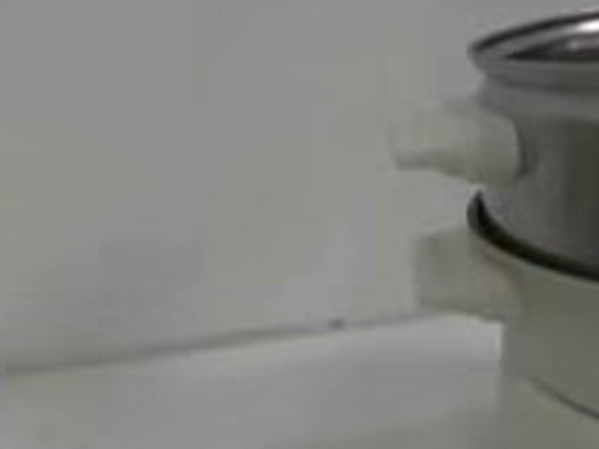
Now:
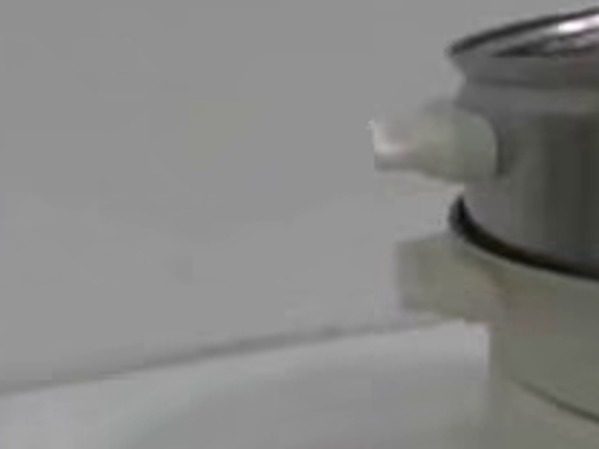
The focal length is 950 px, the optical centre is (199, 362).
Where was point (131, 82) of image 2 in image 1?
[147, 68]
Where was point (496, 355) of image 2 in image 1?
[511, 354]
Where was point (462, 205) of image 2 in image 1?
[481, 204]
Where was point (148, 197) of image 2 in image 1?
[162, 184]
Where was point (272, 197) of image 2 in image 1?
[285, 186]
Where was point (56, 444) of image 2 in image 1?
[65, 429]
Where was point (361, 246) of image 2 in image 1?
[373, 237]
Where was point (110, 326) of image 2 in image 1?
[121, 312]
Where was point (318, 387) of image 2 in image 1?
[327, 377]
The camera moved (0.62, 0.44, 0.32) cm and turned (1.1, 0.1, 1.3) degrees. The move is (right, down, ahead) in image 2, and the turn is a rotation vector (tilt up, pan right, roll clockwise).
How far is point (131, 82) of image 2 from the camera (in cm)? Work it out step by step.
In image 1: (147, 68)
Lens distortion: small
Without the rotation = (147, 68) rotated by (-1.1, -0.1, -1.3) degrees = (139, 89)
Parallax in x = 139 - 131 = 8 px, too small to triangulate
Depth by eye ≈ 66.1 cm
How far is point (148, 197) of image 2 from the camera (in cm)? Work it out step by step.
In image 1: (162, 184)
Lens distortion: small
Without the rotation = (162, 184) rotated by (-1.1, -0.1, -1.3) degrees = (157, 204)
Parallax in x = 157 - 148 = 9 px, too small to triangulate
Depth by eye ≈ 68.9 cm
